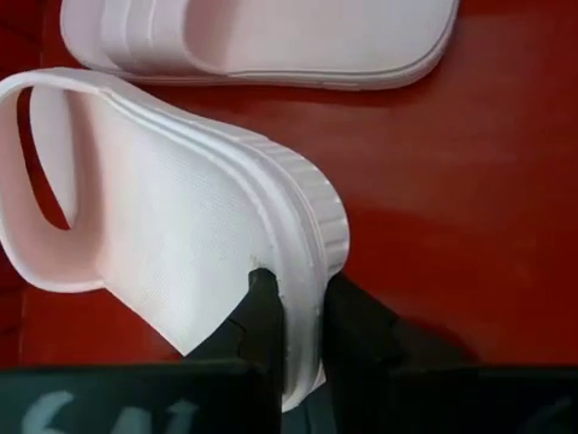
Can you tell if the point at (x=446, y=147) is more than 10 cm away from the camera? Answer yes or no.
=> Yes.
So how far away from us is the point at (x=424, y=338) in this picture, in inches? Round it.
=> It's roughly 3 in from the lens.
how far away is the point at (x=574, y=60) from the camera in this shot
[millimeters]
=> Close to 211 mm.
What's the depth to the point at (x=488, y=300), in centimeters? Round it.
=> Somewhere near 22 cm.
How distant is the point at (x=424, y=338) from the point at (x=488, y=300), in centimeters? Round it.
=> Estimated: 18 cm.
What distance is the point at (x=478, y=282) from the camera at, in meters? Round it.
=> It's about 0.22 m away.
